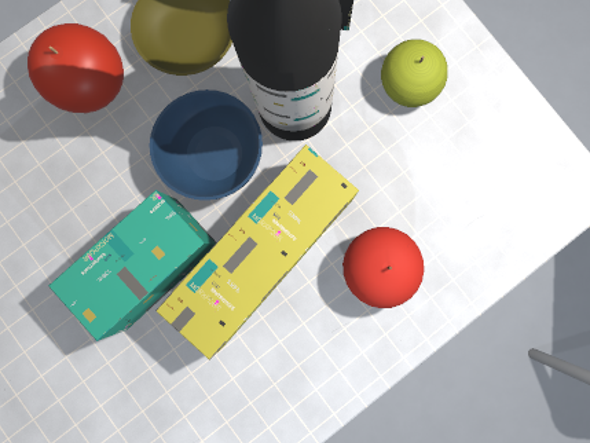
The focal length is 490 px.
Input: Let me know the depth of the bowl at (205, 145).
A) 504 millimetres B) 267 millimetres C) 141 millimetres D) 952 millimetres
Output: A
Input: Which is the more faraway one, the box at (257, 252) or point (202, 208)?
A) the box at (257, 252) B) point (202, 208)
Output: B
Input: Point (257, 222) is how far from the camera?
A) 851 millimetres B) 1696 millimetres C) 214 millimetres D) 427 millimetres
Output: D
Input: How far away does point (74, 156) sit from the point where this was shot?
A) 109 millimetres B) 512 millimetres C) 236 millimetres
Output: B
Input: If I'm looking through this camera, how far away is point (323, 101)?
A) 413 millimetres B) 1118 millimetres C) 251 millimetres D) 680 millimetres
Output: A
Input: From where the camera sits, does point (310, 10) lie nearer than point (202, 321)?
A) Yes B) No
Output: A
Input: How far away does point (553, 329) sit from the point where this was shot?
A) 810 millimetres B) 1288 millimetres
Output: B
